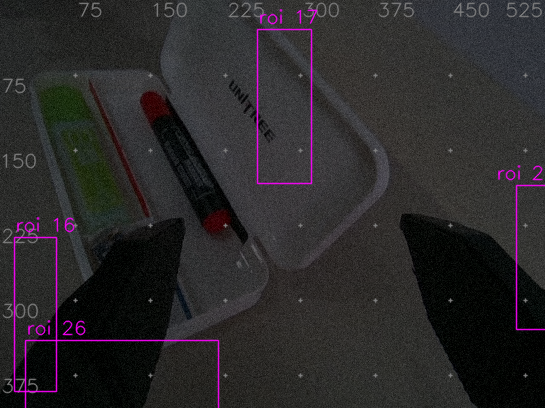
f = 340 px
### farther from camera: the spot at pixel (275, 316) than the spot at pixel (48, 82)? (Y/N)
N.

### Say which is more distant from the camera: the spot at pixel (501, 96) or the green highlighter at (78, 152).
spot at pixel (501, 96)

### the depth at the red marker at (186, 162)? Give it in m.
0.207

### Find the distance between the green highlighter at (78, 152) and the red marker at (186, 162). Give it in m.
0.060

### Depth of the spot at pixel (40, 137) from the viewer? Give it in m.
0.199

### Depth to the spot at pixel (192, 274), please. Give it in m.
0.178

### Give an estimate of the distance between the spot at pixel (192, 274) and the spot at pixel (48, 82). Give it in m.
0.162

